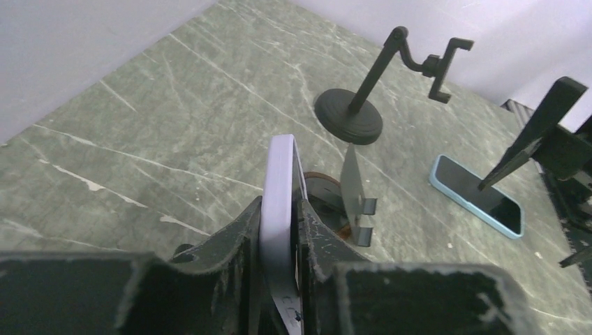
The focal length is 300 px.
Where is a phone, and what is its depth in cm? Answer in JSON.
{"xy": [494, 207], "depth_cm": 44.2}
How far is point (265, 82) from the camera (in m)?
0.465
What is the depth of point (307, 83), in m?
0.503
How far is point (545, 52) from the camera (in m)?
0.668
